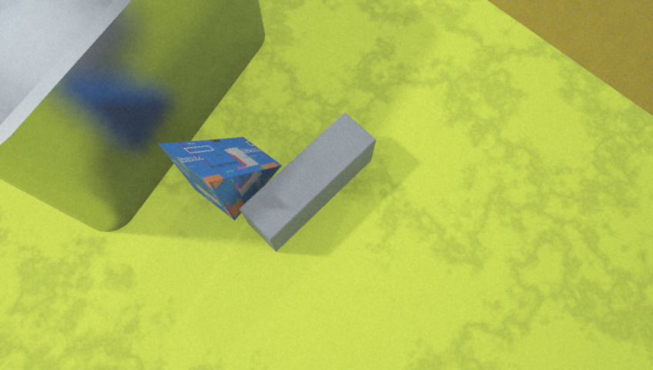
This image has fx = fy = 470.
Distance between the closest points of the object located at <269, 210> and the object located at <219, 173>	1.0 centimetres
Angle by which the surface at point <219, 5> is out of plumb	0°
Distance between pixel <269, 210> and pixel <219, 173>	4.5 centimetres
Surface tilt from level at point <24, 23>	0°
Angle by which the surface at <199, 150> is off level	57°
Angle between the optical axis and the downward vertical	19°
